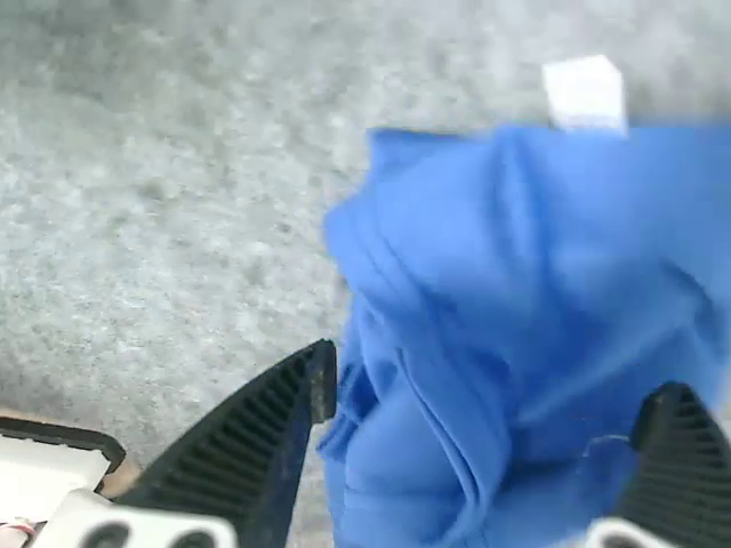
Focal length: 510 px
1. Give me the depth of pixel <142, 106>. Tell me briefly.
Roughly 164mm.
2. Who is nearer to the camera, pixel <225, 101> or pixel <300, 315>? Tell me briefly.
Pixel <225, 101>, by the look of it.
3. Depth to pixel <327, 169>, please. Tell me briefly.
Roughly 171mm.
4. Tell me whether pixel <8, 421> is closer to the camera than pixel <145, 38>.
No
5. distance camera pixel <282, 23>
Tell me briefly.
Roughly 151mm.
